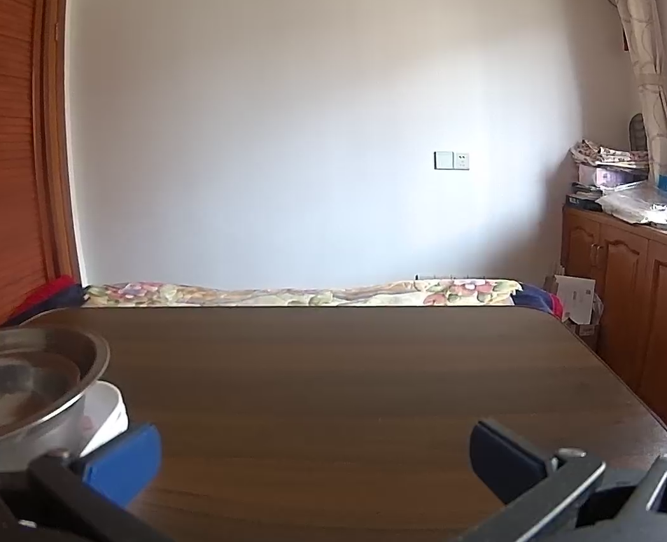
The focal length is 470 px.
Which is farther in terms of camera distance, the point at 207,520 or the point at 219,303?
the point at 219,303

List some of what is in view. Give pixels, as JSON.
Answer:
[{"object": "white dish", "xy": [109, 409]}]

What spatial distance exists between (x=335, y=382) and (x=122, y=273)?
7.516 feet

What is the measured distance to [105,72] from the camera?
2.114 meters

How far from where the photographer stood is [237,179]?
2218mm

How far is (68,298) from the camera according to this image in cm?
127.0

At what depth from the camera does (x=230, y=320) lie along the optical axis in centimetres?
51.3

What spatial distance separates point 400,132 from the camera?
2.130 meters

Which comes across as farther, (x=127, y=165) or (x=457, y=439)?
(x=127, y=165)

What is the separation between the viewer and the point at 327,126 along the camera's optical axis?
7.028 feet

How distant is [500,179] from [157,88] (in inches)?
68.67

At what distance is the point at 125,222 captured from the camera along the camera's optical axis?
229.0cm

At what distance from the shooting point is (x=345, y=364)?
0.397m

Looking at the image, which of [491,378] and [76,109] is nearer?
[491,378]

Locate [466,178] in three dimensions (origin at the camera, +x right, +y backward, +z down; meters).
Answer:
(0.633, -2.153, -0.448)

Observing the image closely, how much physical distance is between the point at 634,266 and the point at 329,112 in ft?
4.853

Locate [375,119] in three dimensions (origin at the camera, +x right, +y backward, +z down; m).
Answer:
(0.196, -2.124, -0.711)

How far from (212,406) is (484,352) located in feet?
0.809
